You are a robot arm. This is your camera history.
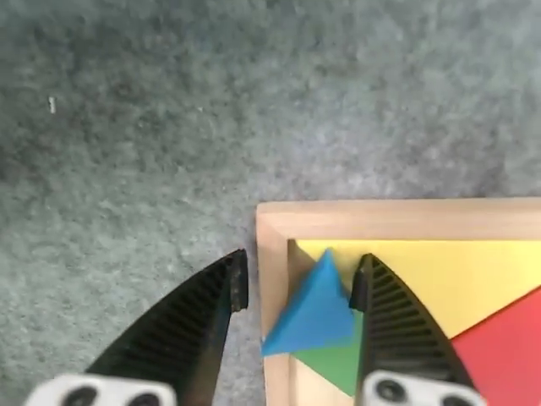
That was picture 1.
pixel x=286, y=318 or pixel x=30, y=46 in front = pixel x=30, y=46
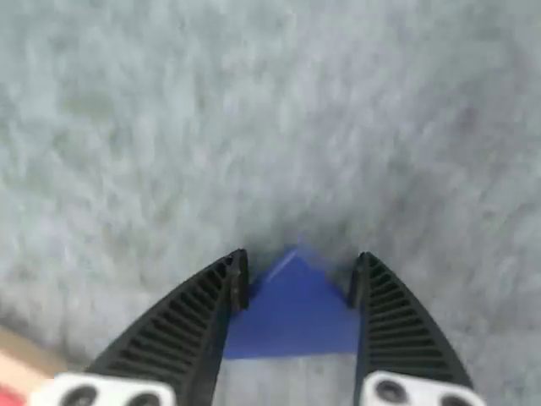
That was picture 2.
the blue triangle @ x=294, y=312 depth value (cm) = 12
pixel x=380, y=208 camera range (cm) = 13
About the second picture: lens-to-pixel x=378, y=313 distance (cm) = 10
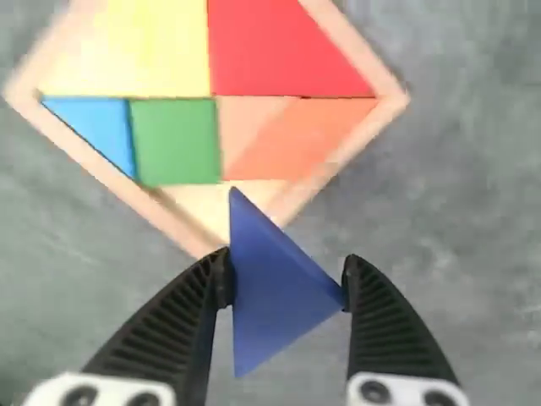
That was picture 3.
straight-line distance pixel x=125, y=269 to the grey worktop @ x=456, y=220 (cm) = 17
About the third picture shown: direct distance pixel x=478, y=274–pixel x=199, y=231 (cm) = 15
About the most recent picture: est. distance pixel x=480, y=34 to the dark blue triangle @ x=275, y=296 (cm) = 14
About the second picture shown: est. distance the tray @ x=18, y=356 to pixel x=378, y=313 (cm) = 10
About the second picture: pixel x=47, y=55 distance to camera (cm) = 11
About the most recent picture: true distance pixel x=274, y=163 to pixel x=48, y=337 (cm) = 15
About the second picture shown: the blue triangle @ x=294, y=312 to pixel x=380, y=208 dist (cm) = 4
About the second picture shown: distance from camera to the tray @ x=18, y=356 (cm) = 11
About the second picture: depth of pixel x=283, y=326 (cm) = 12
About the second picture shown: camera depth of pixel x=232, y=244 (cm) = 12
